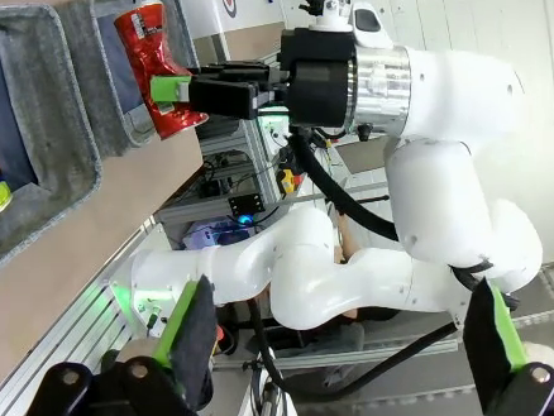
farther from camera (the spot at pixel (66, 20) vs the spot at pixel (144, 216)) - the spot at pixel (144, 216)
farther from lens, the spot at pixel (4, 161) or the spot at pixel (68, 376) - the spot at pixel (4, 161)
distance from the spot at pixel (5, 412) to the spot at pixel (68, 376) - 59 centimetres
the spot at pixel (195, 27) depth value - 163 centimetres
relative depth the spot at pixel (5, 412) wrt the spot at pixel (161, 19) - 14 centimetres
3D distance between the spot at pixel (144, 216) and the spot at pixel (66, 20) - 34 centimetres
